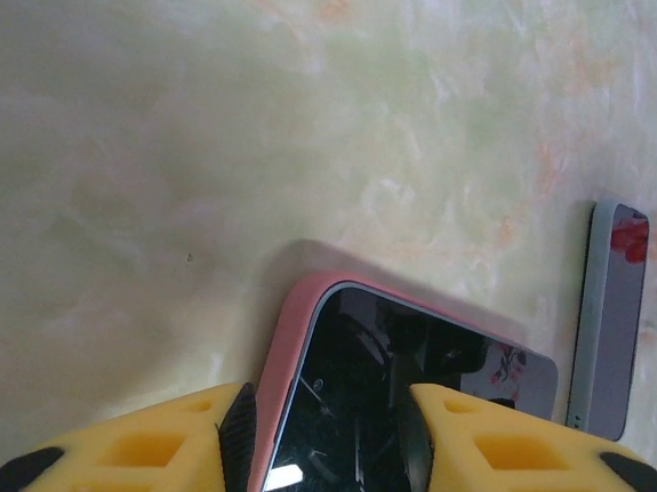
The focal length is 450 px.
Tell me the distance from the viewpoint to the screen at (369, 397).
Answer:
approx. 12.7cm
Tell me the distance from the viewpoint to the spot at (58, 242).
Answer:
approx. 8.7cm
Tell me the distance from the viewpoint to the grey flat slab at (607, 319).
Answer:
approx. 25.9cm
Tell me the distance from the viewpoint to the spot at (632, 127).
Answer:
approx. 30.0cm
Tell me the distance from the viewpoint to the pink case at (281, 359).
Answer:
approx. 11.4cm
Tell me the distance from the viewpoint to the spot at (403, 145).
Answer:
approx. 15.2cm
